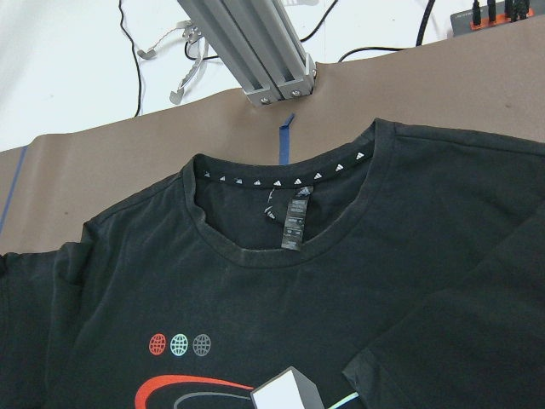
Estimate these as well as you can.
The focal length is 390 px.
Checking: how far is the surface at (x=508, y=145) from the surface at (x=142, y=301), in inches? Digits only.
13.1
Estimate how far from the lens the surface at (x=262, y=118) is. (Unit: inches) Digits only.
15.4
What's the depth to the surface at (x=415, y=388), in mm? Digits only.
255
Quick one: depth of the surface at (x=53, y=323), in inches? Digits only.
15.5
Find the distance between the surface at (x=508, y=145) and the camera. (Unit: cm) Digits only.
28.8
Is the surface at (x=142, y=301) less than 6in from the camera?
No
